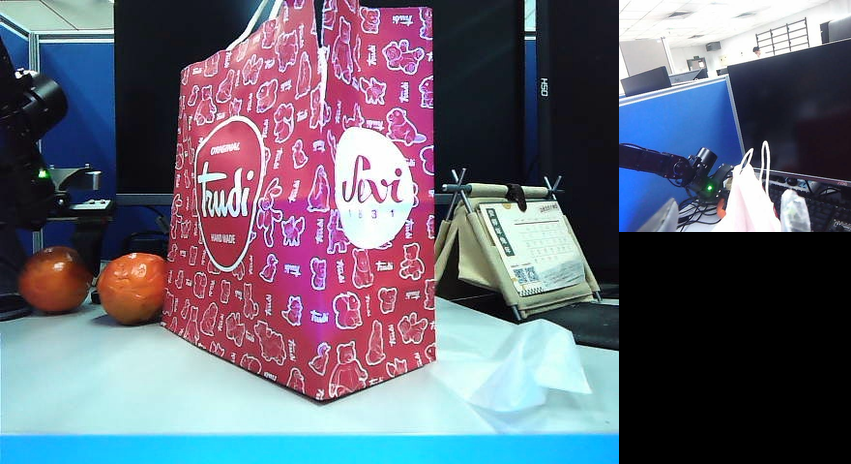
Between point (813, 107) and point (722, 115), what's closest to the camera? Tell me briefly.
Going with point (813, 107).
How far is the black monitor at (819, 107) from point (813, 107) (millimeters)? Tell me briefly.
About 13 millimetres apart.
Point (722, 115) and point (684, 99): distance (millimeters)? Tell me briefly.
I'd say 198 millimetres.
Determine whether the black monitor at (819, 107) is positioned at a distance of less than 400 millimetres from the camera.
no
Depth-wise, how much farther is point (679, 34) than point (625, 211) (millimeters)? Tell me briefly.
Depth difference is 5907 millimetres.
